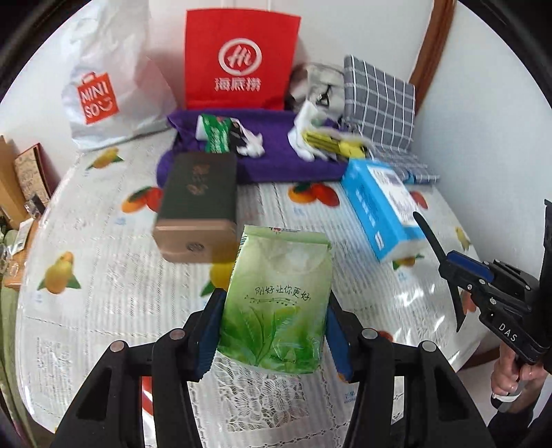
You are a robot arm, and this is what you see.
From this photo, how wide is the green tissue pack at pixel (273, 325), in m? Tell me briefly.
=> About 0.049 m.
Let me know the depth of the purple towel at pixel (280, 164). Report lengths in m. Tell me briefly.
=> 0.290 m, roughly.
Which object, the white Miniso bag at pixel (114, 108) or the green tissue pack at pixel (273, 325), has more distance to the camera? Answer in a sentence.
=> I think the white Miniso bag.
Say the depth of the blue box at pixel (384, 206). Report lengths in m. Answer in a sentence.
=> I'd estimate 0.245 m.
